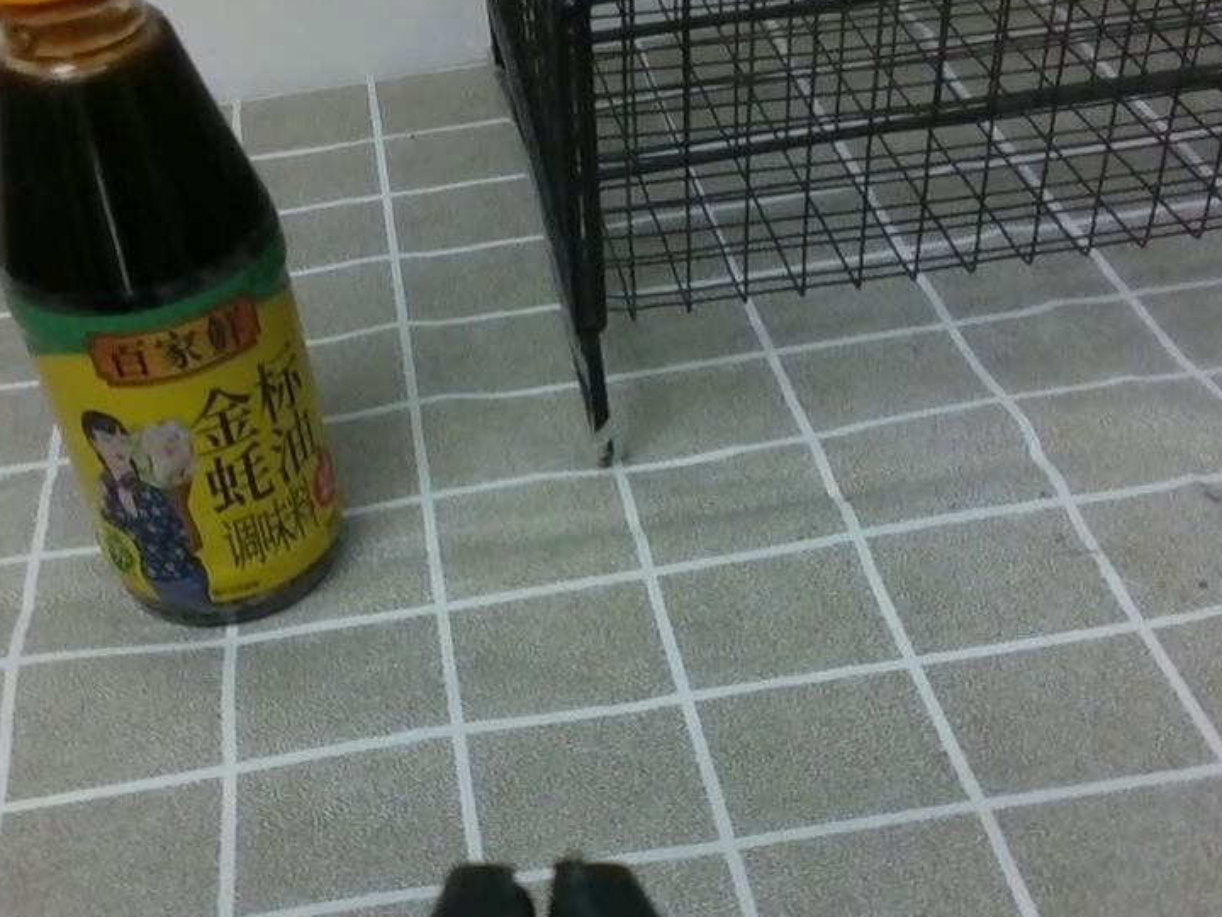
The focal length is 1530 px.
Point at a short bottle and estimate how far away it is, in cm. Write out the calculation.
Location: (141, 255)
Opposite edges: (11, 314), (285, 253)
Span in the image = √((285 − 11)² + (314 − 253)²) = 281 px
True span ≈ 5.4 cm
Depth = focal length × true span ÷ span in the image = 1530 × 5.4 ÷ 281 = 29.4 cm
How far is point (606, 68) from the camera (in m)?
0.537
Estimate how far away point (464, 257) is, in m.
0.458
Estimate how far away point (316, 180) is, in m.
0.506
